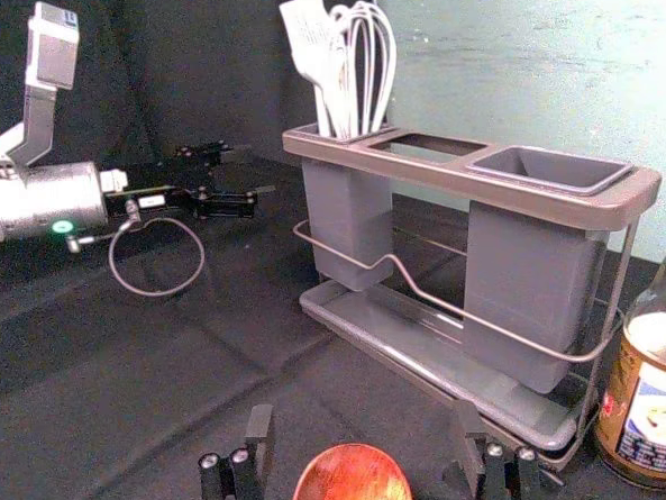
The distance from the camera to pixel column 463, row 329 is 27.9 centimetres.
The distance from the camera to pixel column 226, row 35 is 80.5 centimetres.
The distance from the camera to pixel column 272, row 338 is 37.8 centimetres.
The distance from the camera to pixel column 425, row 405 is 30.3 centimetres.
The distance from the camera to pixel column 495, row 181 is 20.8 centimetres.
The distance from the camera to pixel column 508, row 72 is 74.9 centimetres.
